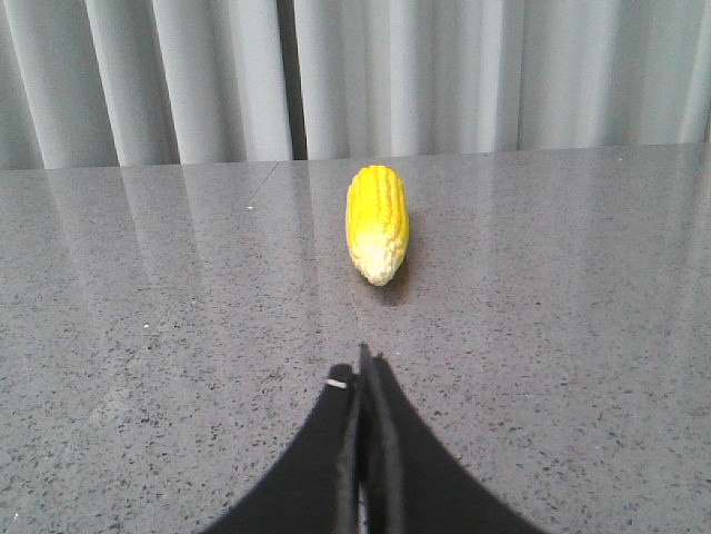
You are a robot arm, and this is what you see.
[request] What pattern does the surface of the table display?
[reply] A fine speckled pattern.
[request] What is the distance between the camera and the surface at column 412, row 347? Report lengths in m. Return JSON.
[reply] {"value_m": 0.301}
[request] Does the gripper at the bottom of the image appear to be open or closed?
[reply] It appears closed.
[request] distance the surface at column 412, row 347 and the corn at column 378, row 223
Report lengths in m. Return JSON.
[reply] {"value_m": 0.101}
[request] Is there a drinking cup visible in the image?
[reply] No, there is not.
